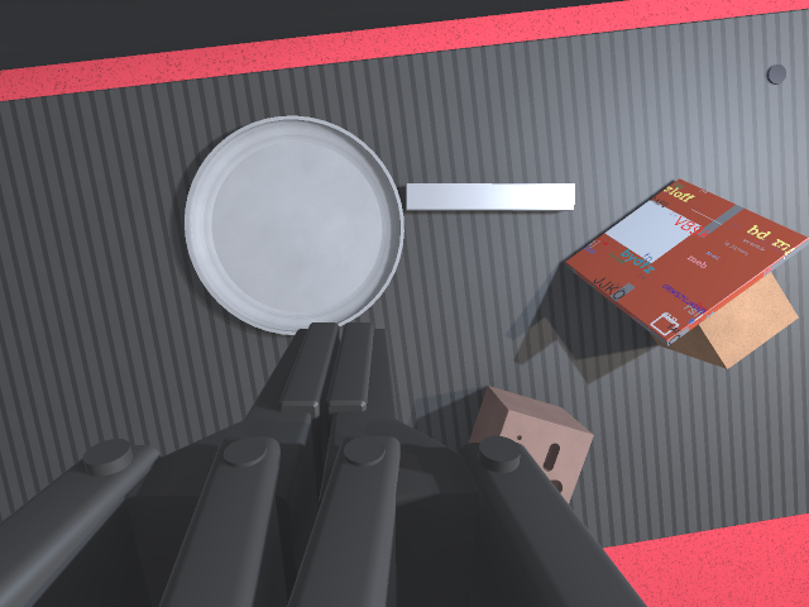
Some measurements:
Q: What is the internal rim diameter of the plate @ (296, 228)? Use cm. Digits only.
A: 19.8
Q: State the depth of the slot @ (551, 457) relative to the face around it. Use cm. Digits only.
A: 1.5
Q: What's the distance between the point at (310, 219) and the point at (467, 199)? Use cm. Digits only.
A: 15.1
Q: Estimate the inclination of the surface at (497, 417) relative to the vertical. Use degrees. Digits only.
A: 0
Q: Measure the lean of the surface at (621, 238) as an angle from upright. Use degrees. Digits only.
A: 35
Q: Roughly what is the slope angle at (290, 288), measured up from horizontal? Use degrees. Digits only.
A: 0
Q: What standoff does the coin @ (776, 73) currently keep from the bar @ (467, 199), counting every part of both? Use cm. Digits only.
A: 22.9
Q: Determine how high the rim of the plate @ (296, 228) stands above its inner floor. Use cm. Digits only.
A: 1.2
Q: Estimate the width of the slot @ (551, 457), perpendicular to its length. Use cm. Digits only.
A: 1.0
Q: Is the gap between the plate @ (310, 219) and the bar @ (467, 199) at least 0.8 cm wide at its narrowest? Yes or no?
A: no
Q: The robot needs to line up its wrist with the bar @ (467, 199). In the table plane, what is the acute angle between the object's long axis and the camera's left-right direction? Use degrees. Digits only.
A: 0
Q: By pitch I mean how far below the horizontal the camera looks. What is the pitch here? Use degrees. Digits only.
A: 82
